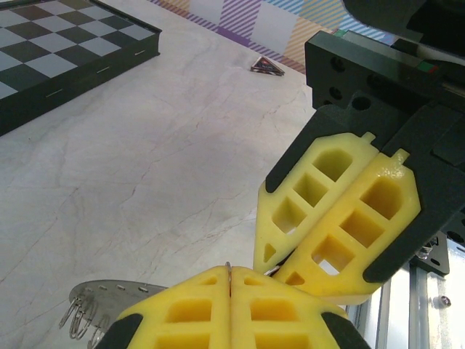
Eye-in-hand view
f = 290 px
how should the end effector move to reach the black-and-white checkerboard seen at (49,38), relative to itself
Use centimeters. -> left by 23.7 cm; up by 7.2 cm; forward by 34.7 cm
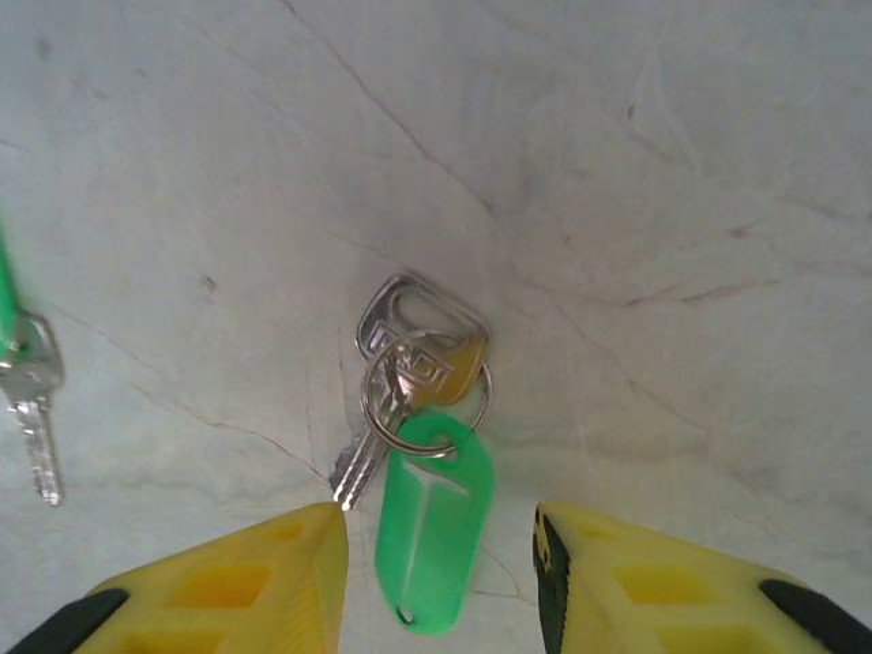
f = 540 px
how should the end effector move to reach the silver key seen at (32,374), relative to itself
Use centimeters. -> left by 10.3 cm; up by 0.3 cm; forward by 4.7 cm
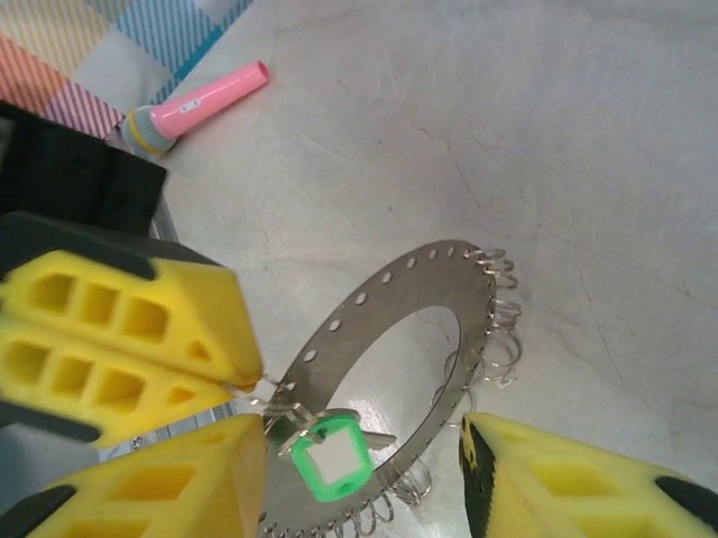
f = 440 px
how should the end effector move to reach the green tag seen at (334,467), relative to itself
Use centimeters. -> left by 0.7 cm; down by 3.3 cm; forward by 1.9 cm
